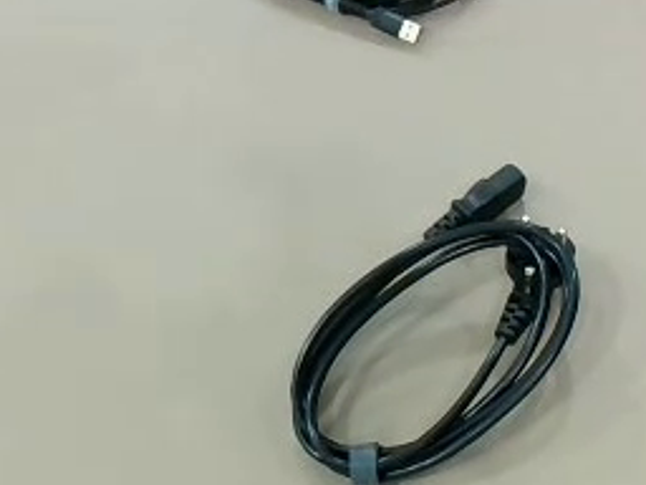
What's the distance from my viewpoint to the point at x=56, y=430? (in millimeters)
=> The point at x=56, y=430 lies at roughly 502 millimeters from the camera.
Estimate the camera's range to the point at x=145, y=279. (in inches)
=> In this image, the depth of the point at x=145, y=279 is roughly 21.2 inches.
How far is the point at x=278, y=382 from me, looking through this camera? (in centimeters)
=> From where the picture was taken, the point at x=278, y=382 is about 48.4 centimeters away.
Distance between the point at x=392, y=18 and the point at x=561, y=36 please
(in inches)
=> In the real scene, the point at x=392, y=18 and the point at x=561, y=36 are separated by 4.2 inches, point to point.
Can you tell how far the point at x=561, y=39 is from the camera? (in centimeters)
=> The point at x=561, y=39 lies at roughly 55.7 centimeters from the camera.
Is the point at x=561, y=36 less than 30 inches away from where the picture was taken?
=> Yes.
